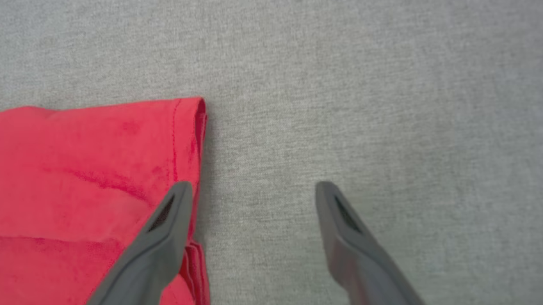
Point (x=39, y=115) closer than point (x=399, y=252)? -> no
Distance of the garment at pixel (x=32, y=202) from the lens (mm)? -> around 179 millimetres
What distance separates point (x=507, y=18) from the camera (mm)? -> around 172 millimetres
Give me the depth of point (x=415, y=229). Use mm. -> around 157 millimetres
